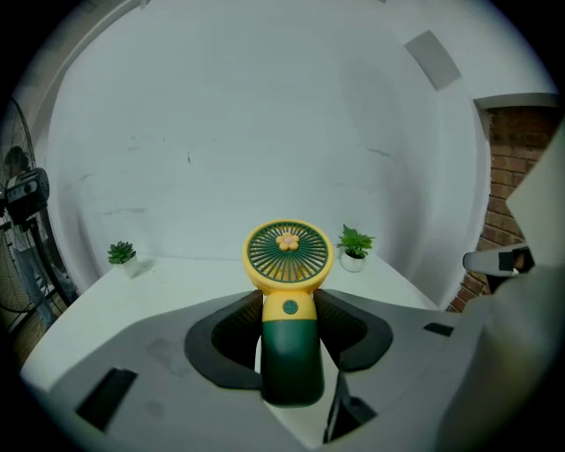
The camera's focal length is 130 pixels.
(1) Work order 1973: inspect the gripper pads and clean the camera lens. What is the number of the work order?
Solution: 1973
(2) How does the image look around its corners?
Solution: Dark, with a rounded fisheye vignette
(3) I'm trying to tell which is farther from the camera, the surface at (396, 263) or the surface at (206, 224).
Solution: The surface at (396, 263).
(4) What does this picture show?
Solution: A gripper holds a small yellow and green handheld fan in front of a white table with two potted plants against a pale wall.
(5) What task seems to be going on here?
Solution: A gripper is picking up or moving a small handheld object.
